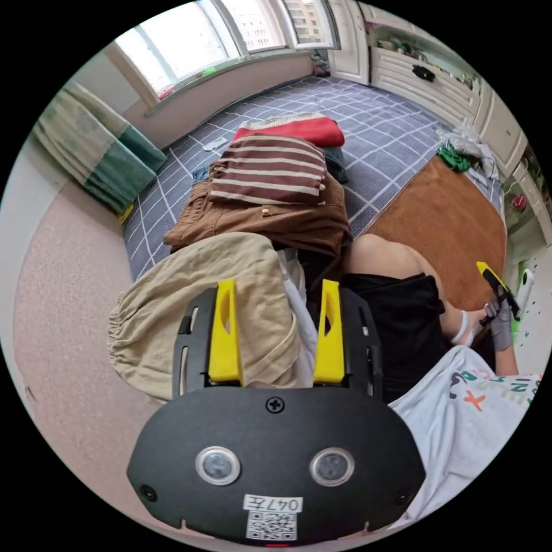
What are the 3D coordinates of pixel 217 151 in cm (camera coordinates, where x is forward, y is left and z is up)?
(113.5, 55.3, 117.7)

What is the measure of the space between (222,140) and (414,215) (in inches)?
68.20

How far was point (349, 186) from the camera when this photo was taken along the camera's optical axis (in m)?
0.808

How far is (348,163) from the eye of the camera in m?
0.856

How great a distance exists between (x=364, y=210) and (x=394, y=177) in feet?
1.396

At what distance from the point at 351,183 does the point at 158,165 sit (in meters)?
2.009

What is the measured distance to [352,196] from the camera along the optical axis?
78.6 cm

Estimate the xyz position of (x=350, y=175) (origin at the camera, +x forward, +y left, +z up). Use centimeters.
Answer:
(82.8, -45.6, 66.1)

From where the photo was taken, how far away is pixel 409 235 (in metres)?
0.676

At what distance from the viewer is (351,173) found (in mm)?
830

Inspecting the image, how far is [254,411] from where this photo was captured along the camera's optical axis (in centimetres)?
4.5

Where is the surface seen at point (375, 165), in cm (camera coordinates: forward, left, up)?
(81.8, -66.8, 78.9)

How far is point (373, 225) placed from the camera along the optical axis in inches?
28.38

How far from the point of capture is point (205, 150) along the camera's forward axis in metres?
1.186

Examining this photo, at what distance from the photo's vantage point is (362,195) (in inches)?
30.61
